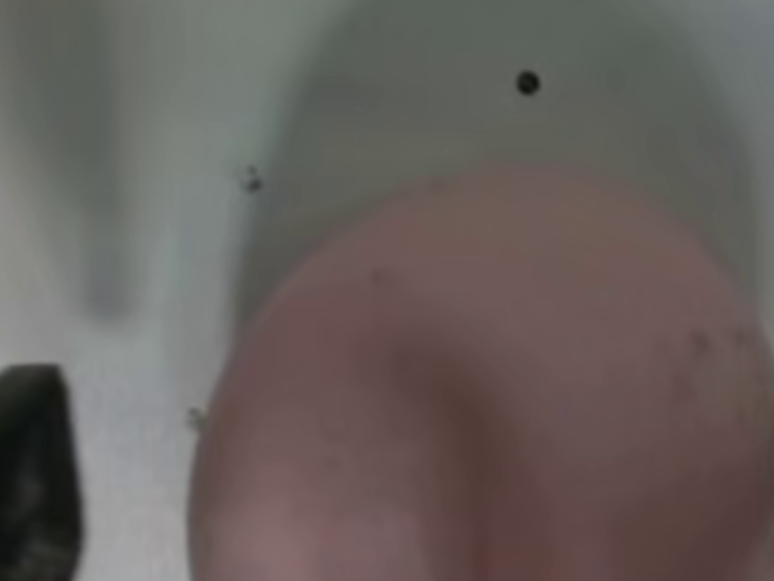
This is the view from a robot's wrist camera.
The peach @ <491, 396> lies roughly 13 mm from the fingertips.
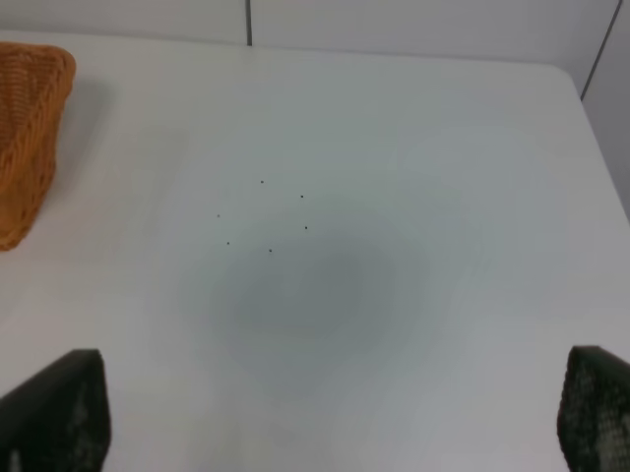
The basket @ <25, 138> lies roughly 402 mm from the fingertips.
